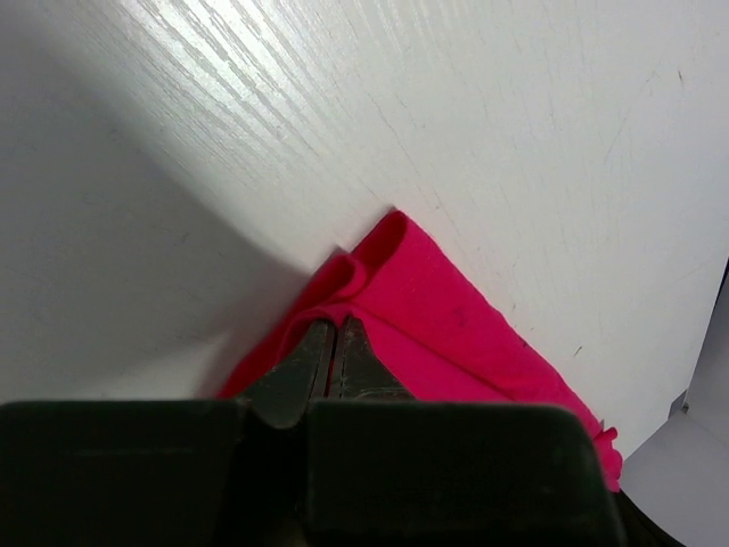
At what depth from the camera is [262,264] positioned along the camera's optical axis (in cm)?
14.0

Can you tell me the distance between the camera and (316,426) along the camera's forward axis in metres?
0.04

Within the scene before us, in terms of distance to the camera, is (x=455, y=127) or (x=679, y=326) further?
(x=679, y=326)

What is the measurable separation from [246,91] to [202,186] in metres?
0.03

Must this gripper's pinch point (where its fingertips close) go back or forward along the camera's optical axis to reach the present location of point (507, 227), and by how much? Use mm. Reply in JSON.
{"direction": "forward", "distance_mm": 46}

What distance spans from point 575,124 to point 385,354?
0.12m

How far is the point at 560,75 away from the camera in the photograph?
16.0 centimetres

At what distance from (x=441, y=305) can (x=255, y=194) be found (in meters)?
0.10

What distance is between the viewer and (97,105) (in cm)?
9.4

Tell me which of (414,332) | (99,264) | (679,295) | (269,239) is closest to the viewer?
(99,264)

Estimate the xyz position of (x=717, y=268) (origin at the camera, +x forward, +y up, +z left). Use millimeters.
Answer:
(393, 8, -321)

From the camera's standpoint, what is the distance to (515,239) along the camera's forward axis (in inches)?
8.04

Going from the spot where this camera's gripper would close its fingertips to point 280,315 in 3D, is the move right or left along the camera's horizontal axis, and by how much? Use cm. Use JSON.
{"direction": "left", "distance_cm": 2.1}

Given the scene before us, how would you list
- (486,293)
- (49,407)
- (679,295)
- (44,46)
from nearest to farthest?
1. (49,407)
2. (44,46)
3. (486,293)
4. (679,295)

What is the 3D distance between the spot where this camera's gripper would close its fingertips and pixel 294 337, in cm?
1.7

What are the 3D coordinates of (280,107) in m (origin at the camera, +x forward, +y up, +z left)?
(0.115, 0.044, 0.019)

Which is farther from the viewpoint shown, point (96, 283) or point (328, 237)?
point (328, 237)

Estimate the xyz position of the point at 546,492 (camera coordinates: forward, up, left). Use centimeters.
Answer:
(3.0, -1.5, -1.3)

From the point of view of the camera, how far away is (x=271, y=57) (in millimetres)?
107

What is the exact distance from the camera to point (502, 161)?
0.558 feet

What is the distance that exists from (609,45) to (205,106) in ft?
0.49

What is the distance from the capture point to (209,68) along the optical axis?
0.332 ft

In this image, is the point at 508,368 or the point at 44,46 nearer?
the point at 44,46

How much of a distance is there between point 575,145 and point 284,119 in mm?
133

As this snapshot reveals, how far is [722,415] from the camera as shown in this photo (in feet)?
2.32

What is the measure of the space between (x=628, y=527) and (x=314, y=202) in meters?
0.66

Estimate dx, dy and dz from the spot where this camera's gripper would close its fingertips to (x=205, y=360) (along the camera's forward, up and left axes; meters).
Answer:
(0.001, -0.011, 0.045)
